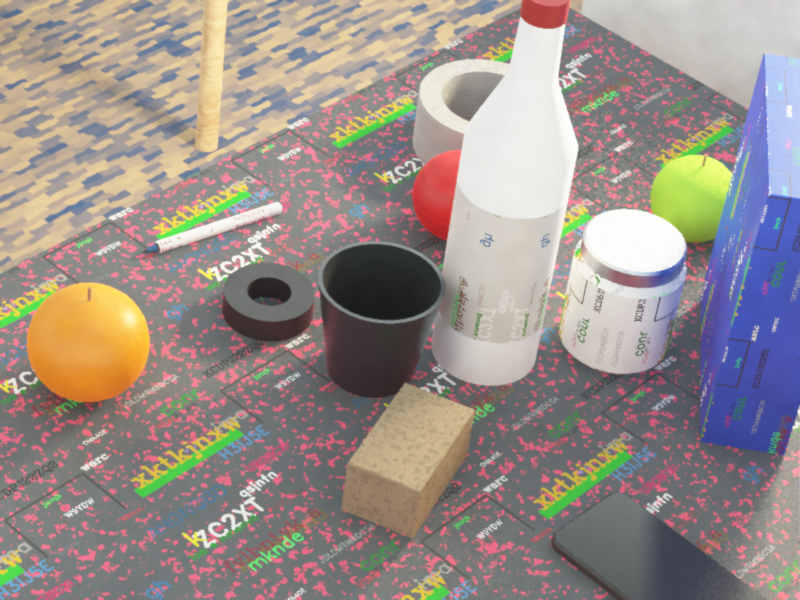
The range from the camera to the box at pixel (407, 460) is 1.39 metres.
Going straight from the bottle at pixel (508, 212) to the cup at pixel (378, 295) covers 0.14 metres.
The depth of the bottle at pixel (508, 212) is 1.43 metres.
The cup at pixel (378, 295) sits 1.53 metres from the camera.
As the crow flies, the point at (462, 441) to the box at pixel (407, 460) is 0.06 metres.
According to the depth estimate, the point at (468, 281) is 1.47 metres from the camera.
